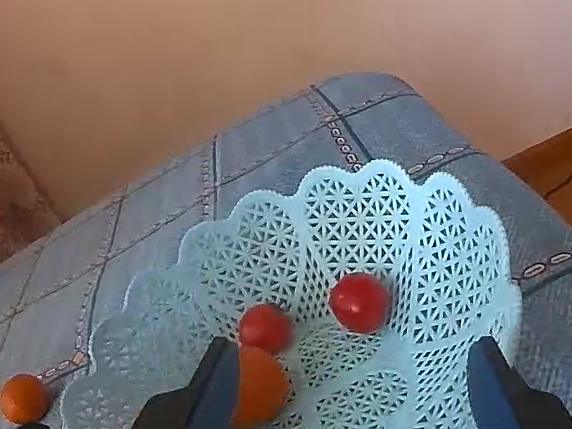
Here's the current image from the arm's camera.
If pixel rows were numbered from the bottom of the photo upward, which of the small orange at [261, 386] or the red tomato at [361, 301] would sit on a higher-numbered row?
the red tomato

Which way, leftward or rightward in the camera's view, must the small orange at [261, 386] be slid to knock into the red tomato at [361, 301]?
rightward

